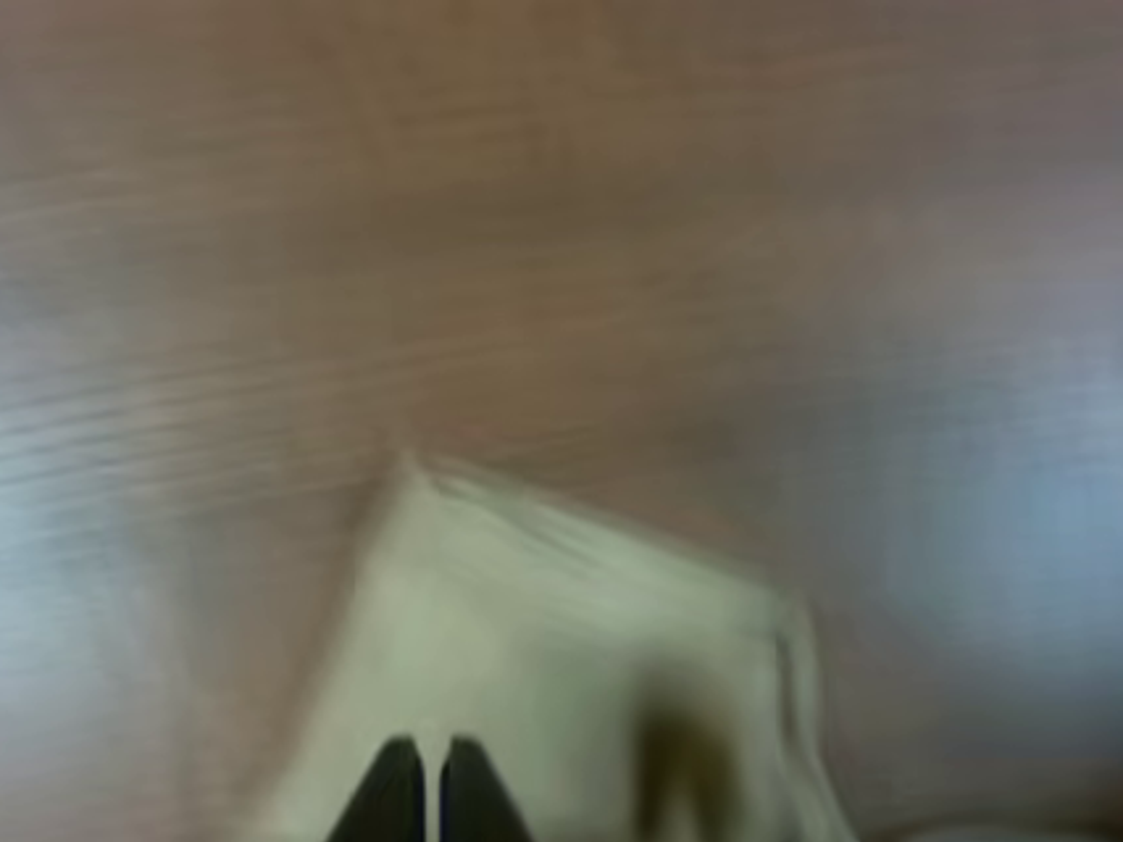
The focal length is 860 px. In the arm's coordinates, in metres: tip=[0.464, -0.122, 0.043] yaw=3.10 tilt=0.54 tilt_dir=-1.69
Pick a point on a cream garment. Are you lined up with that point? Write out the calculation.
Cream garment: at (535, 614)
Where the gripper would land: (422, 695)
Error right in the picture: about 0.019 m
Error up in the picture: about 0.014 m
Picture right, in the arm's axes = (cos(yaw), sin(yaw)) = (cos(3.10), sin(3.10)) = (-0.999, 0.042)
Picture up, in the arm's axes = (-sin(yaw), cos(yaw)) = (-0.042, -0.999)
Move = error right * picture right + error up * picture up = 0.019 * (-0.999, 0.042) + 0.014 * (-0.042, -0.999) = (-0.020, -0.013) m
Target = tip + move = (0.464, -0.122) + (-0.020, -0.013) = (0.444, -0.135) m
Length of the move = sqrt((-0.020)^2 + (-0.013)^2) = 0.024 m
Lined up (within 0.02 m)? 0.024 >= 0.02, so no
